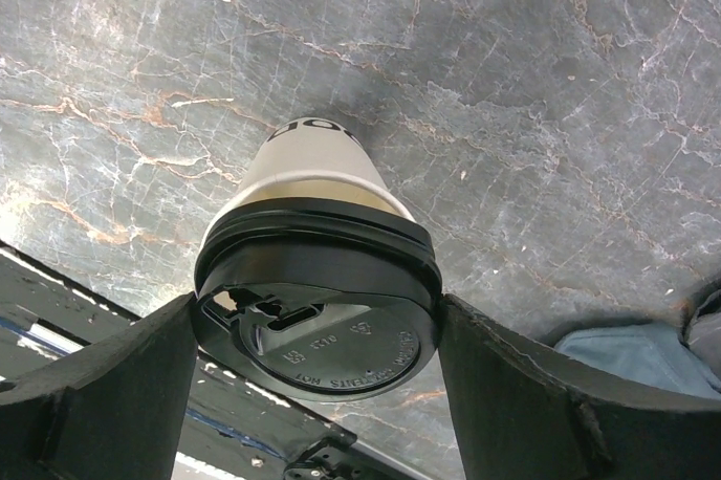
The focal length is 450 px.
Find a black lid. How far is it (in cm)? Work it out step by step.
Position in the image: (319, 277)
Endpoints: (198, 289), (434, 308)
Span in the image = √((434 - 198)² + (308 - 289)²) = 237 px
Real span ≈ 6.9 cm
Distance from the camera = focal length · real span / span in the image = 450 · 6.9 / 237 = 13.1 cm
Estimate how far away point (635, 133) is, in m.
0.261
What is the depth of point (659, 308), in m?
0.335
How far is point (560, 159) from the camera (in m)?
0.269
